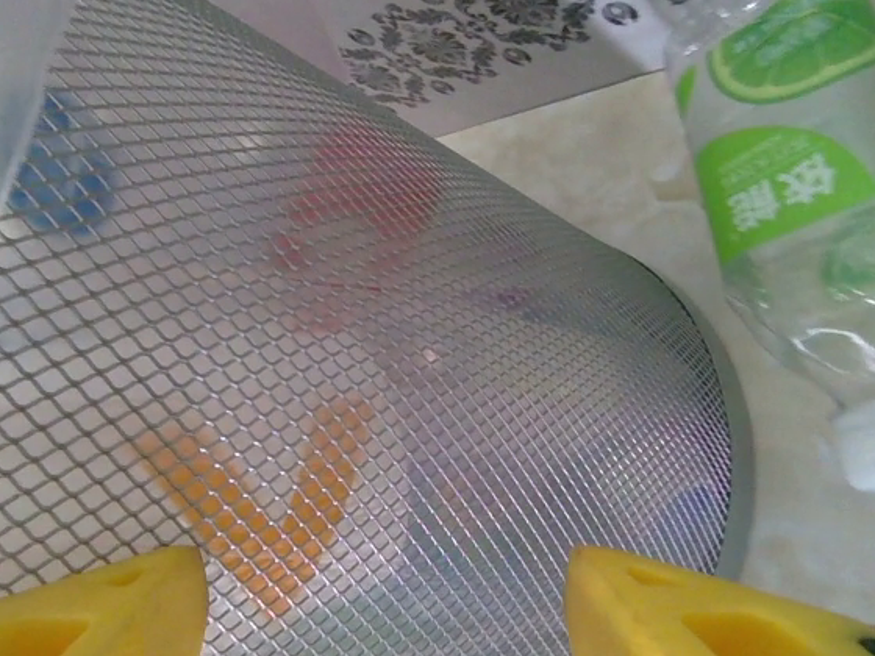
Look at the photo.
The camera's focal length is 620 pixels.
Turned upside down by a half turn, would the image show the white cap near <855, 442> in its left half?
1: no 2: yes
2
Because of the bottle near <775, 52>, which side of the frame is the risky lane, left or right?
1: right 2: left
1
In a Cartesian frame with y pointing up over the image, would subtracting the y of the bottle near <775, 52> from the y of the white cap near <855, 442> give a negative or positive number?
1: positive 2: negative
2
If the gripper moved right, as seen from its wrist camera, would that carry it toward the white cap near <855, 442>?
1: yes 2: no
1
